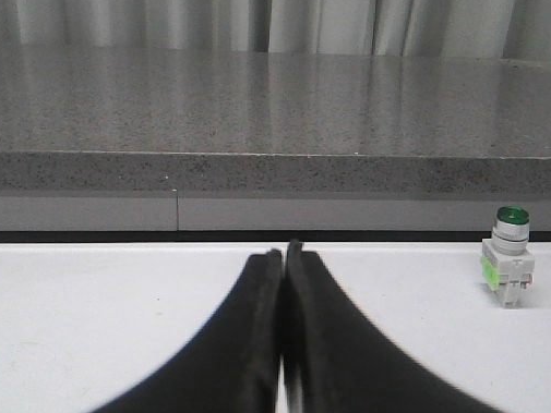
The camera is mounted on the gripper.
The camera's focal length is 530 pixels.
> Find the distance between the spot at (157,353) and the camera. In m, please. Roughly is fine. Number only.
0.40
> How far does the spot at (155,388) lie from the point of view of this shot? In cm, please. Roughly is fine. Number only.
7
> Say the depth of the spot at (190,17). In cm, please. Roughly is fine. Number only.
109
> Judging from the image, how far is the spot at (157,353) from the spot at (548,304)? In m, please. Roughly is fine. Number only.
0.32
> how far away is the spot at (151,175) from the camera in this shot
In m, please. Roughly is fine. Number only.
0.51
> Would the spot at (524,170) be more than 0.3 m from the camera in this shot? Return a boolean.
True
